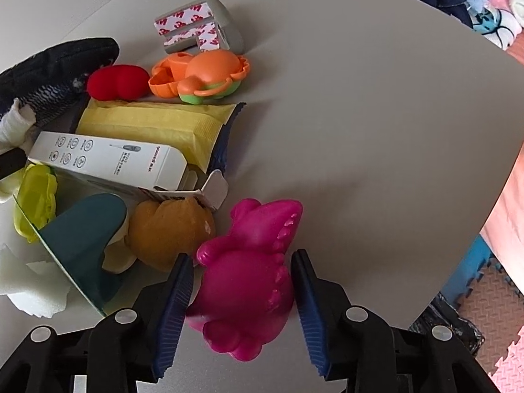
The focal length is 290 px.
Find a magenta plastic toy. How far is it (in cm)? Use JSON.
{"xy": [247, 272], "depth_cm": 10.4}
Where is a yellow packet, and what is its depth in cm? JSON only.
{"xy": [156, 126], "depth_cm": 16.7}
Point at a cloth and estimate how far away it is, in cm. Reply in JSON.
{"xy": [13, 124], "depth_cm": 16.8}
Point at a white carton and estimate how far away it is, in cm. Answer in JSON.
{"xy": [113, 157], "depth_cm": 15.9}
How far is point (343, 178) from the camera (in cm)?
14.8
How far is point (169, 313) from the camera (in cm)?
8.3
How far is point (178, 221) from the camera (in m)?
0.131
